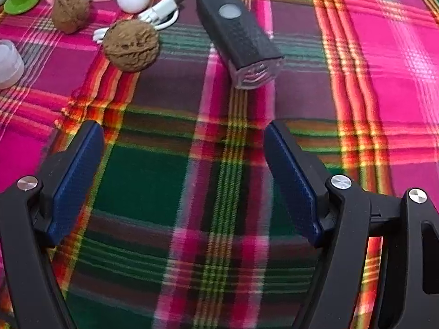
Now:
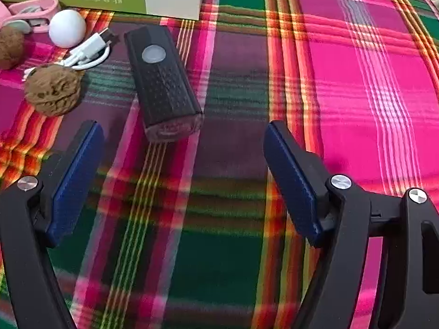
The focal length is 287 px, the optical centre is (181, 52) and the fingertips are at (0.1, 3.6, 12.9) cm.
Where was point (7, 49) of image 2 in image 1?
[74, 11]
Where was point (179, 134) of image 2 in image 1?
[262, 79]
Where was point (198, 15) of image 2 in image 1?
out of view
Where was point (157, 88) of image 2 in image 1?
[241, 37]
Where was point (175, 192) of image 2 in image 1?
[262, 132]
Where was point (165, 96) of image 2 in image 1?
[250, 43]
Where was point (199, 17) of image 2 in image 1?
out of view
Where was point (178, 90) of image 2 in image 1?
[260, 38]
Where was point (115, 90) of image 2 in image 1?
[189, 48]
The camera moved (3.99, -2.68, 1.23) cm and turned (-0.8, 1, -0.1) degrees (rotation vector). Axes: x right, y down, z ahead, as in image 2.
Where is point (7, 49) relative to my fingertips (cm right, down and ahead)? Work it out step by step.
Match in image 1: (74, 11)
Lens distortion: too large to triangulate
Estimated depth: about 15.9 cm
Right of the camera: about -11.1 cm
Down from the camera: about -0.2 cm
Offset = (right, down, depth) - fingertips = (-11.1, -0.2, 15.9) - (0.1, 3.6, 12.9) = (-11.2, -3.8, 3.0) cm
Between the fingers? no
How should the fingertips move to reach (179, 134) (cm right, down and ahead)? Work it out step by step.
Match in image 1: (262, 79)
Lens distortion: small
Corrected for the turn = (262, 79) rotated by (0.8, -1, 0.1) degrees = (256, 75)
Shift in x = 256 - 179 = 77 px
Pixels from centre = 256 - 181 = 75 px
Depth = (focal length * move right - pixels from centre * move ahead) / shift = (287 * 3.99 - 75 * 1.23) / 77 = (1145.13 - 92.25) / 77 = 1052.88 / 77 = 13.7 cm
Right of the camera: about -0.1 cm
Down from the camera: about 4.1 cm
Offset = (right, down, depth) - fingertips = (-0.1, 4.1, 13.7) - (0.1, 3.6, 12.9) = (-0.2, 0.5, 0.8) cm
Between the fingers? maybe
